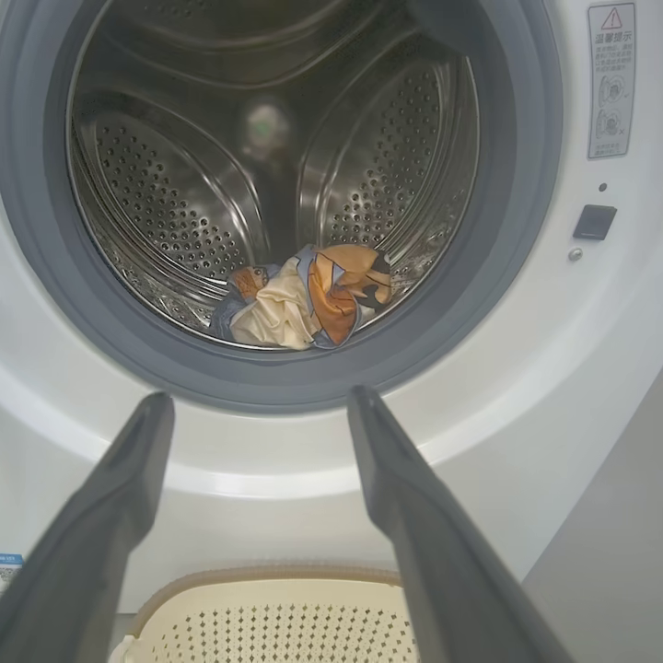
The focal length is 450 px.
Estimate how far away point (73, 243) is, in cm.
28.5
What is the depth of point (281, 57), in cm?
50.6
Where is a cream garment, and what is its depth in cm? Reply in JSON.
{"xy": [274, 323], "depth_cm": 39.8}
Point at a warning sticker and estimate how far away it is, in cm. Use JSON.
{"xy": [610, 86], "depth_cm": 23.9}
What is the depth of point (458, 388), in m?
0.346
